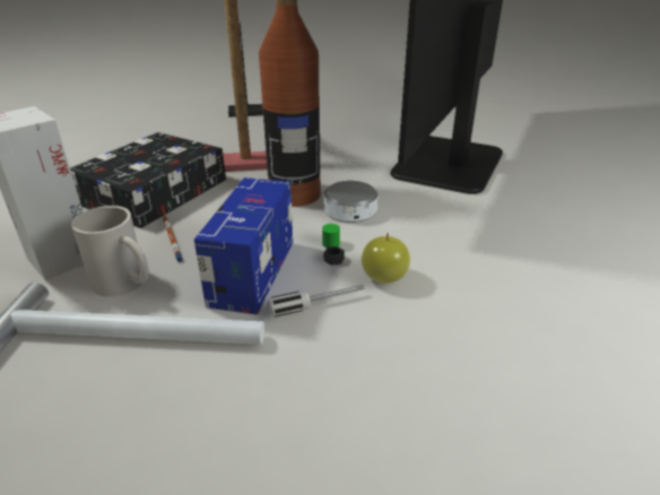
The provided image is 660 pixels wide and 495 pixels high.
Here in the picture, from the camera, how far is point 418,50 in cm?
62.4

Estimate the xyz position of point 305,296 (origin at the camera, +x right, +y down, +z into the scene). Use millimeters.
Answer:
(-29, 58, 602)

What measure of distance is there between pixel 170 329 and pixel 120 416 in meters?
0.10

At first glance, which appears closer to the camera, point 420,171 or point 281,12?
point 281,12

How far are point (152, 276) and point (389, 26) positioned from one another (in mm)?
1877

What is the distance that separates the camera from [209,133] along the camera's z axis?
111.2 centimetres

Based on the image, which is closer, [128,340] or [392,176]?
[128,340]

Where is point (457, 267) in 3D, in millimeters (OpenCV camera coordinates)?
(171, 27, 688)

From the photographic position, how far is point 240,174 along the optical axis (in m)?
0.94

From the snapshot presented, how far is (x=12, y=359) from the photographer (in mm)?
546

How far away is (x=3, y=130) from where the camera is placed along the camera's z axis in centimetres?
56.5

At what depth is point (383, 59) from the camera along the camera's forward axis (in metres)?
1.69

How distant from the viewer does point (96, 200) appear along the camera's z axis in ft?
2.62

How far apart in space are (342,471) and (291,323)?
196mm

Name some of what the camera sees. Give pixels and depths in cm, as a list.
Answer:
- cylinder (330, 235): 71.4 cm
- can (350, 201): 77.2 cm
- hammer (102, 326): 56.0 cm
- screwdriver (301, 301): 59.9 cm

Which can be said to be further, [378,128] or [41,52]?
[41,52]

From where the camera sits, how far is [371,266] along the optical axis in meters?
0.63

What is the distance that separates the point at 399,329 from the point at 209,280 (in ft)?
0.74
